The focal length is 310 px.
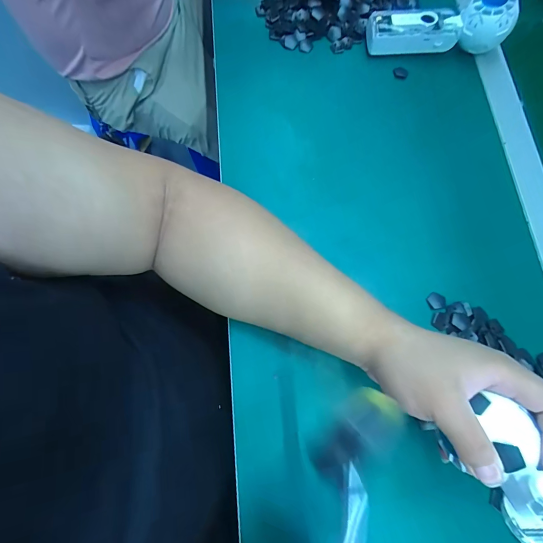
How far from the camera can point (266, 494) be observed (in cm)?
29.0

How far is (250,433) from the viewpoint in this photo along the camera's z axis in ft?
1.028

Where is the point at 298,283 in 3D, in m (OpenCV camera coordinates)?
(0.023, 0.010, 0.254)

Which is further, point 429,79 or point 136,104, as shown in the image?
point 136,104

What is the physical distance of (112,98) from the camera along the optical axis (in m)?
0.634

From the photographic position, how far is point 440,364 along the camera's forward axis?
21.0 cm

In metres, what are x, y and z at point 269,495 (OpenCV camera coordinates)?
(-0.002, 0.212, 0.289)

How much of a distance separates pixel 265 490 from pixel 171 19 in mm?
793

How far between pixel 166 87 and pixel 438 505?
0.763 meters

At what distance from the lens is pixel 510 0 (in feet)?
1.163

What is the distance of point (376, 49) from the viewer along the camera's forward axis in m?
0.399

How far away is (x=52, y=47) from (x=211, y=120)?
0.993ft

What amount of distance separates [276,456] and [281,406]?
46 mm

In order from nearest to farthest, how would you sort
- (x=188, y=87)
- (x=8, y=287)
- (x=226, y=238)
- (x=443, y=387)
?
(x=8, y=287), (x=443, y=387), (x=226, y=238), (x=188, y=87)

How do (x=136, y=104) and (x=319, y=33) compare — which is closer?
(x=319, y=33)

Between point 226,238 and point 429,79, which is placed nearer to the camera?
point 226,238

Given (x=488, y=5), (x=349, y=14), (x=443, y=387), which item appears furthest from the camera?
(x=349, y=14)

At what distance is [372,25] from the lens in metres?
0.389

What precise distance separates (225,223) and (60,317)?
0.452ft

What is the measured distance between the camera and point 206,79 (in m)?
0.603

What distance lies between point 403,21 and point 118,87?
0.526 m

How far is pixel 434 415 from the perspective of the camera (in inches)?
7.88

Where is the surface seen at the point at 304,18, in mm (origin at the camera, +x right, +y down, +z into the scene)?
(44, -340, 410)
